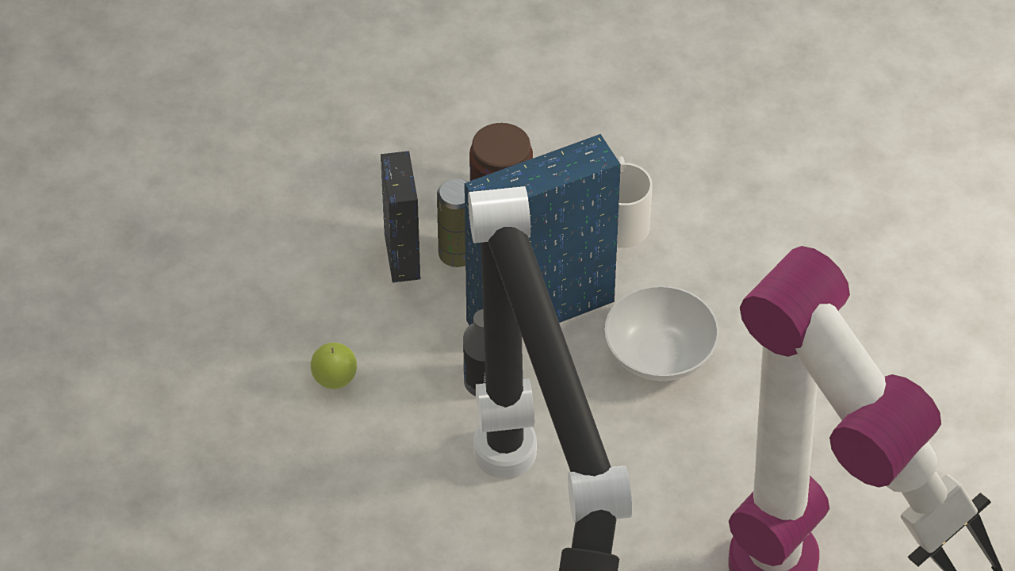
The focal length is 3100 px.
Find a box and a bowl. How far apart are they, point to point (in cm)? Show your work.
Box: pixel (400, 216), depth ≈ 414.3 cm
Bowl: pixel (661, 332), depth ≈ 419.2 cm
Gap in the image plane ≈ 38.4 cm
Depth gap = 419.2 − 414.3 = 4.9 cm
Total distance = √(gap in the image plane² + depth gap²) = √(38.4² + 4.9²) = 38.7 cm
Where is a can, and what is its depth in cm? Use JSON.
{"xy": [451, 222], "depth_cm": 418.8}
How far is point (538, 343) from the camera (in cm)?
372.4
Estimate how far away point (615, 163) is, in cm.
400.3
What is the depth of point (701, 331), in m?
4.17
